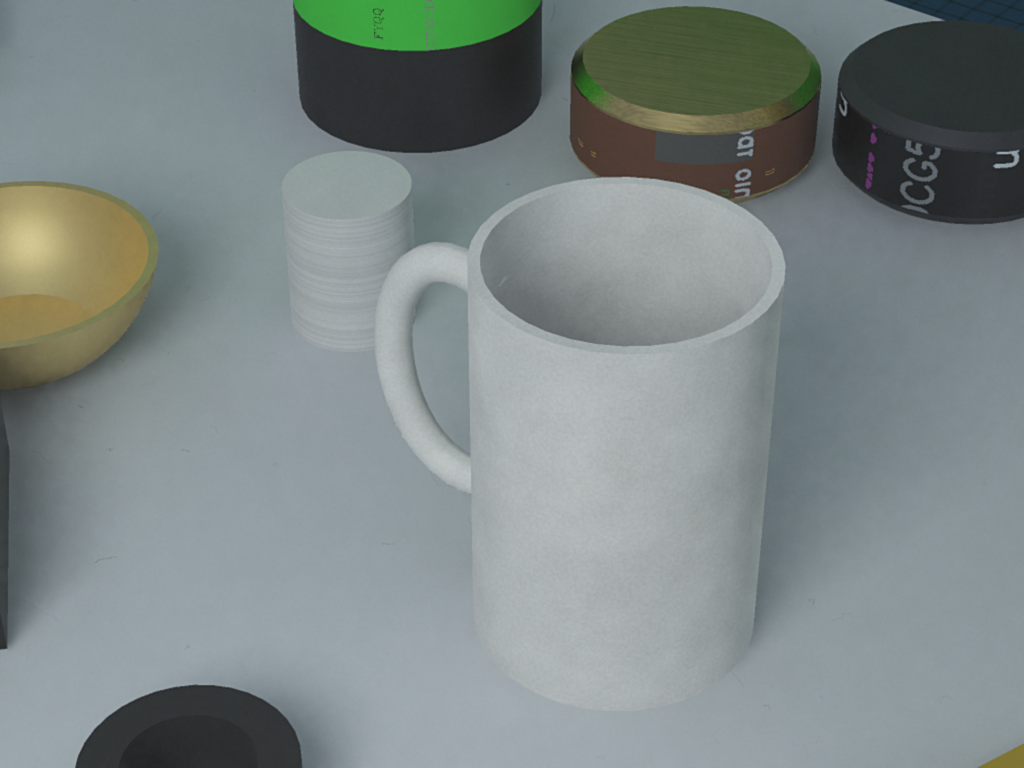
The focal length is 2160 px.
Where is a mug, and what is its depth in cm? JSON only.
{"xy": [605, 433], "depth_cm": 48.5}
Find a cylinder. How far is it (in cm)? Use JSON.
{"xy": [343, 243], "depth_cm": 63.4}
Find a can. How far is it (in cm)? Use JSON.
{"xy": [695, 101], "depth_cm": 70.9}
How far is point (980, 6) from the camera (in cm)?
230.0
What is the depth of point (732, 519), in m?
0.513
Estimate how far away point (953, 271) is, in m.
0.692
